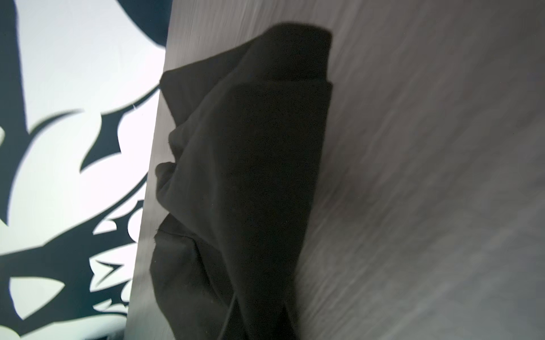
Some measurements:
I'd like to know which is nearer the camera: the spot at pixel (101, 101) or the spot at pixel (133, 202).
Going with the spot at pixel (101, 101).
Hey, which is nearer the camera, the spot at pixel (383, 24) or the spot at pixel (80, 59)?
Closer: the spot at pixel (383, 24)
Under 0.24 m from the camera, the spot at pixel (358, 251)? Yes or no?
Yes.
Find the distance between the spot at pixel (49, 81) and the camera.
About 0.22 m from the camera.
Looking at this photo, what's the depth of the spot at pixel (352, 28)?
About 0.10 m.
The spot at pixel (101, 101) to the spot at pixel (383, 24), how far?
I'd say 0.33 m.
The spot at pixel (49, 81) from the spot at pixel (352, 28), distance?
The distance is about 0.32 m.
